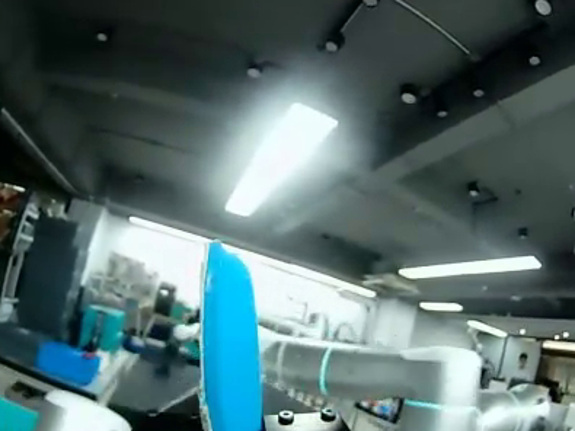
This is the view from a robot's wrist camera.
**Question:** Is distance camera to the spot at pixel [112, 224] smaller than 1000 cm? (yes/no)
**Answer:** Yes

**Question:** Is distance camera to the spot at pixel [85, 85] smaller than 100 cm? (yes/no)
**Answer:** No

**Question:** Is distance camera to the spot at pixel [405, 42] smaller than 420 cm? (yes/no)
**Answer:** Yes

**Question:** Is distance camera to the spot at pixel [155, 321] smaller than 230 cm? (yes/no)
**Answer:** No

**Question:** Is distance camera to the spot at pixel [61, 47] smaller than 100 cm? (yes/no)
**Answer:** No

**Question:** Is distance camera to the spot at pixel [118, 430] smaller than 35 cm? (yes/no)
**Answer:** Yes

